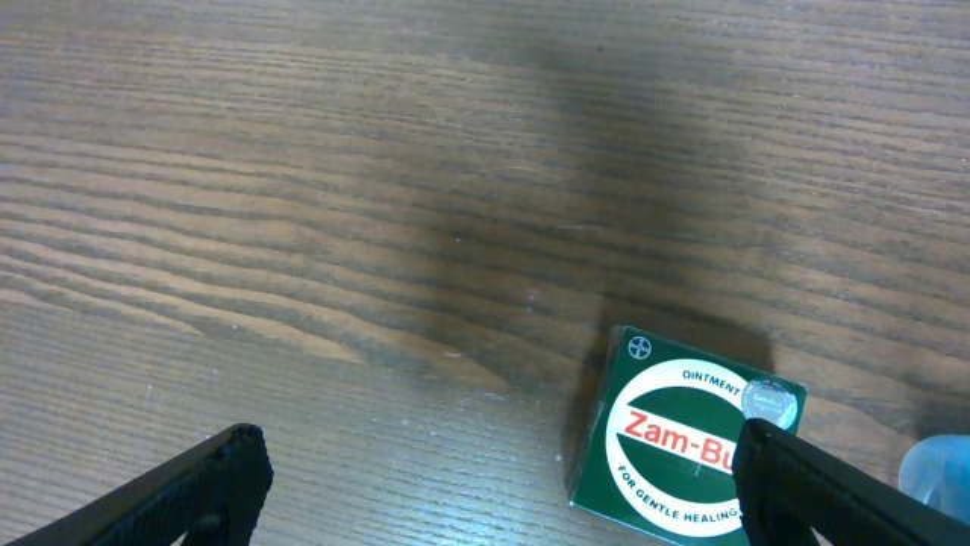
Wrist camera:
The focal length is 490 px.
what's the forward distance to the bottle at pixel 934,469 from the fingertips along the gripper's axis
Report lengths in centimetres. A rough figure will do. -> 5 centimetres or so.
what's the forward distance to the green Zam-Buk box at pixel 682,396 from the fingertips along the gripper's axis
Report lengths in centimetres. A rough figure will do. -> 6 centimetres or so.
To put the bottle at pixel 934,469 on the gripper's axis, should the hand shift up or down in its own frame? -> The gripper should go down.
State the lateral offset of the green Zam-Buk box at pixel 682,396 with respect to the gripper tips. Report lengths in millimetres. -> That's 65 millimetres right.
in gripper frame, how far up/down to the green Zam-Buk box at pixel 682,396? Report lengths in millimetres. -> Move the gripper 35 millimetres down.
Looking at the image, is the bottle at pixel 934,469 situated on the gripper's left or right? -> Looks like right.
